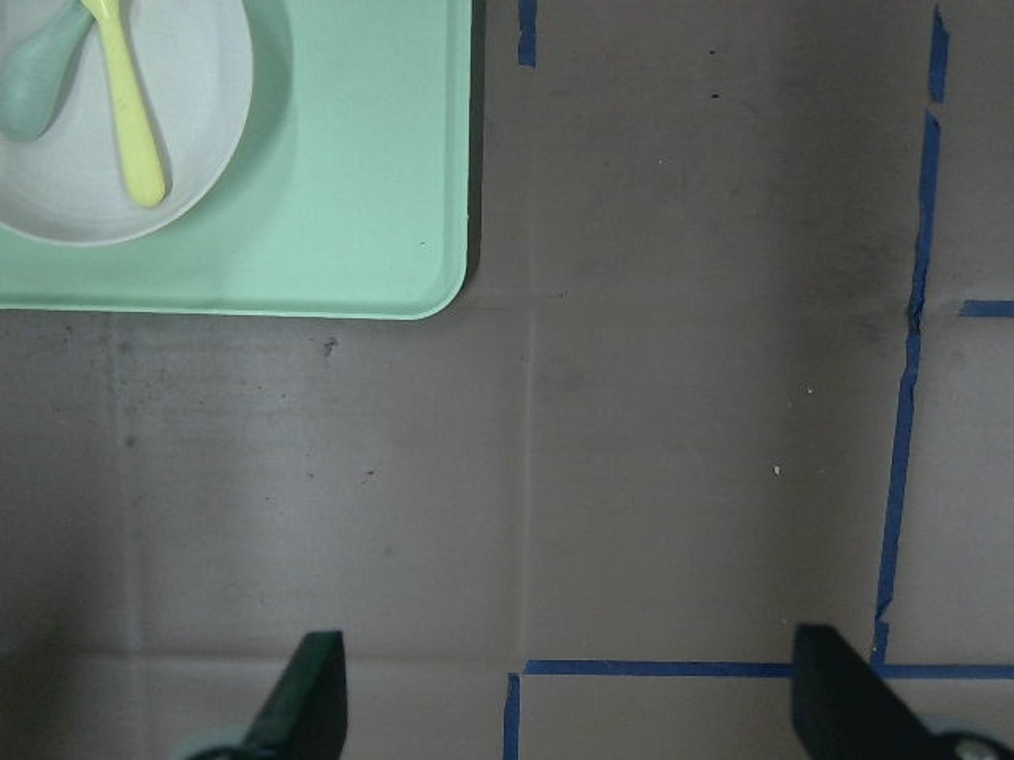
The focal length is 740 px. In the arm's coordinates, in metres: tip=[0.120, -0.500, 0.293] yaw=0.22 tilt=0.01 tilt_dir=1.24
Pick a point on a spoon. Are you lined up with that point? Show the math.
Spoon: at (37, 67)
Going straight down, the gripper lands at: (531, 432)
Gap right in the image ≈ -0.272 m
Gap up in the image ≈ 0.218 m
Image right, in the arm's axes = (cos(yaw), sin(yaw)) = (cos(0.22), sin(0.22)) = (0.976, 0.218)
Image up, in the arm's axes = (-sin(yaw), cos(yaw)) = (-0.218, 0.976)
Move = gap right · image right + gap up · image up = -0.272 · (0.976, 0.218) + 0.218 · (-0.218, 0.976) = (-0.313, 0.153) m
Target = tip + move = (0.120, -0.500) + (-0.313, 0.153) = (-0.193, -0.347) m
Distance to move = √((-0.313)² + 0.153²) = 0.348 m
Lined up (within 0.02 m)? 0.348 ≥ 0.02, so no
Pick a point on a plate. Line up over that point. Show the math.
Plate: at (65, 197)
Going straight down, the gripper lands at: (531, 432)
Gap right in the image ≈ -0.266 m
Gap up in the image ≈ 0.148 m
Image right, in the arm's axes = (cos(yaw), sin(yaw)) = (cos(0.22), sin(0.22)) = (0.976, 0.218)
Image up, in the arm's axes = (-sin(yaw), cos(yaw)) = (-0.218, 0.976)
Move = gap right · image right + gap up · image up = -0.266 · (0.976, 0.218) + 0.148 · (-0.218, 0.976) = (-0.292, 0.086) m
Target = tip + move = (0.120, -0.500) + (-0.292, 0.086) = (-0.172, -0.414) m
Distance to move = √((-0.292)² + 0.086²) = 0.304 m
Already lined up (within 0.02 m)? 0.304 ≥ 0.02, so no
